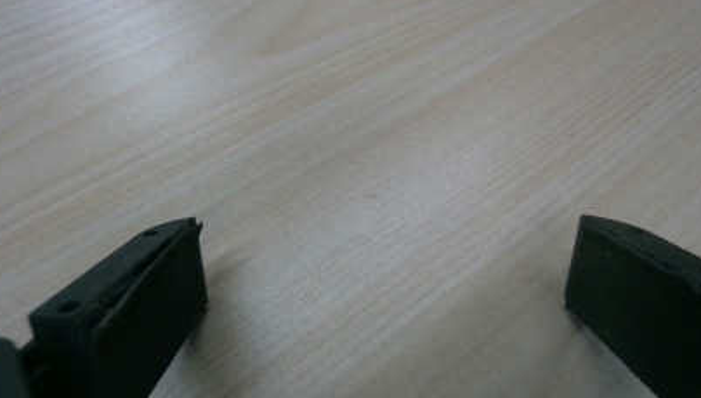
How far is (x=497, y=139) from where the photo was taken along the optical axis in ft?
0.39

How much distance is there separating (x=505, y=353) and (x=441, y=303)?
0.02m

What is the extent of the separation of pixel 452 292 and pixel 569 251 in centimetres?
3.6

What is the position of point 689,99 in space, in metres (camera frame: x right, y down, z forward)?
(0.115, -0.034, 0.126)

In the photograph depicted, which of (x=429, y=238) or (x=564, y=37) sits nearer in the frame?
(x=429, y=238)

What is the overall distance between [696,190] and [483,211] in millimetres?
66

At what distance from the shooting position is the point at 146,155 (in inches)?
4.61

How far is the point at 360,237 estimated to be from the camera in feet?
0.34

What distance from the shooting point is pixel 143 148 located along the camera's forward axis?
11.8 centimetres

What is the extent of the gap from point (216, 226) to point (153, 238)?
0.105 ft

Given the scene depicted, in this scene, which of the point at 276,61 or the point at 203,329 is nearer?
the point at 203,329

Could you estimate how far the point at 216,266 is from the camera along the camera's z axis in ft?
0.33

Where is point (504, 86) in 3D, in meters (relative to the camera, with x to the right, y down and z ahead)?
(0.053, -0.039, 0.129)

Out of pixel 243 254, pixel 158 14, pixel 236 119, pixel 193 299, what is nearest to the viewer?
pixel 193 299

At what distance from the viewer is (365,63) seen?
0.14m

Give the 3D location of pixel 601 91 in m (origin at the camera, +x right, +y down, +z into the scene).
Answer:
(0.086, -0.037, 0.128)

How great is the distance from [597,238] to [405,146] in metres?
0.06

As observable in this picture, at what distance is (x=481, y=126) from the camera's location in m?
0.12

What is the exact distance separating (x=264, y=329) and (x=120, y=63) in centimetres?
11.0

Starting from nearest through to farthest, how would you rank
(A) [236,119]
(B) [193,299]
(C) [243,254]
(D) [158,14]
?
(B) [193,299], (C) [243,254], (A) [236,119], (D) [158,14]

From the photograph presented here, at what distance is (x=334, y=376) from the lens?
8.8 cm

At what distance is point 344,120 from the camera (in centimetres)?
12.3

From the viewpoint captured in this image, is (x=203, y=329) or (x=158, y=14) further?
(x=158, y=14)
